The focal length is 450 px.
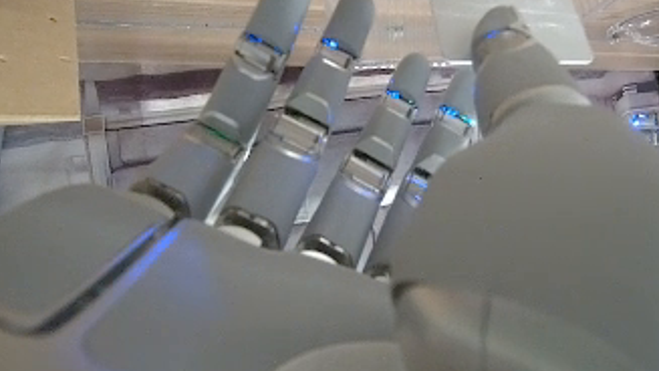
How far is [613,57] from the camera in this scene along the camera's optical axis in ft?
2.152

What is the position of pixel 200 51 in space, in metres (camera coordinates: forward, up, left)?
(0.577, 0.159, 0.160)

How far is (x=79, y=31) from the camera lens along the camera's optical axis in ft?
1.524

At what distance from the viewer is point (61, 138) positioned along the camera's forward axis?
0.667 metres

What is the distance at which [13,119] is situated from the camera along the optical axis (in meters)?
0.311

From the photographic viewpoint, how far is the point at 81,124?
67.0 cm

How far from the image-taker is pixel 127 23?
0.428 metres

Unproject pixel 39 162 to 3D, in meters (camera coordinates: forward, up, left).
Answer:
(0.664, 0.033, 0.393)

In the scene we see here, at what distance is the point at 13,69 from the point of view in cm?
30.6

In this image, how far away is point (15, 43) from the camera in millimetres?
306

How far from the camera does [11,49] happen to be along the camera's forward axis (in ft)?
1.000
